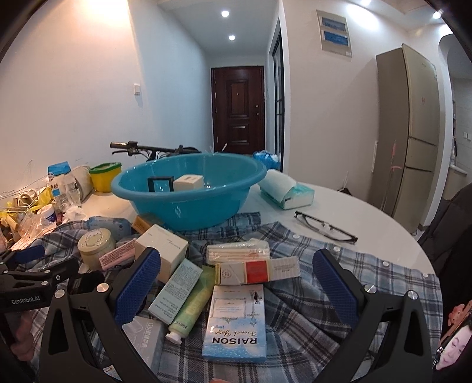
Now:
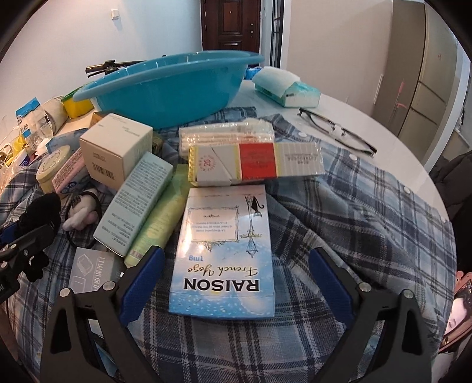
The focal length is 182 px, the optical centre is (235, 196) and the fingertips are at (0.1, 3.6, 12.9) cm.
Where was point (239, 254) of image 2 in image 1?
[246, 324]
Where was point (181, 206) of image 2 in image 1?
[207, 295]
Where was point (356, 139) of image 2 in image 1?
[341, 232]
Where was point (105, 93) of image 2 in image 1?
[142, 201]
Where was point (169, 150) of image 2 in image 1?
[194, 252]
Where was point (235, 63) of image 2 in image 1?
[245, 184]
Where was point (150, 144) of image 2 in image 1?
[186, 253]
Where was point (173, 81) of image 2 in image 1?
[198, 200]
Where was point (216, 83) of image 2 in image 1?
[230, 197]
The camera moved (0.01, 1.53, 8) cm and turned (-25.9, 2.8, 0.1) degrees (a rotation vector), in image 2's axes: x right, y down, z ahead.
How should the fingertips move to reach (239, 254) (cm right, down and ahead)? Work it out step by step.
Match in image 1: (246, 324)
Lens distortion: too large to triangulate
Estimated depth ≈ 9.5 cm
Right of the camera = (x - centre x) × depth / focal length = (239 - 235) × 9.5 / 182 = 0.2 cm
Down from the camera = (y - centre y) × depth / focal length = (254 - 196) × 9.5 / 182 = 3.0 cm
From the fingertips = (right, down, depth) - fingertips = (0.2, 3.0, 9.5) - (0.1, 3.6, 12.9) = (0.1, -0.6, -3.4) cm
Between the fingers? maybe
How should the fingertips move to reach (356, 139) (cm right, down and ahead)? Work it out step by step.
Match in image 1: (341, 232)
Lens distortion: too large to triangulate
Estimated depth ≈ 22.2 cm
Right of the camera ≈ 18.6 cm
Down from the camera ≈ -8.8 cm
From the fingertips = (right, down, depth) - fingertips = (18.6, -8.8, 22.2) - (0.1, 3.6, 12.9) = (18.5, -12.4, 9.3) cm
Between the fingers? no
